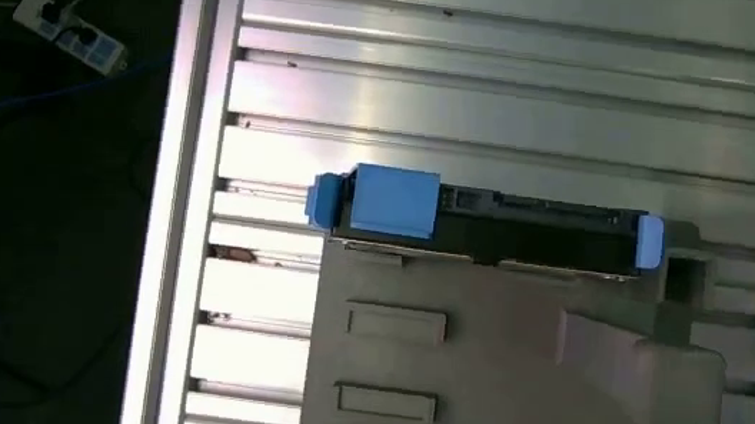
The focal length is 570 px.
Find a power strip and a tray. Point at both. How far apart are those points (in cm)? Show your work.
Power strip: pixel (67, 30), depth ~ 112.9 cm
Tray: pixel (496, 363), depth ~ 32.4 cm
Gap in the image plane ~ 89.9 cm
Depth gap = 112.9 - 32.4 = 80.5 cm
Total distance = sqrt(gap in the image plane**2 + depth gap**2) = sqrt(89.9**2 + 80.5**2) = 120.7 cm
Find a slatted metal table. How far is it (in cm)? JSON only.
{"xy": [539, 49], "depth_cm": 34.1}
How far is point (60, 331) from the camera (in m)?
1.141
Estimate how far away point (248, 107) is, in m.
0.339
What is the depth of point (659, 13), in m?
0.340
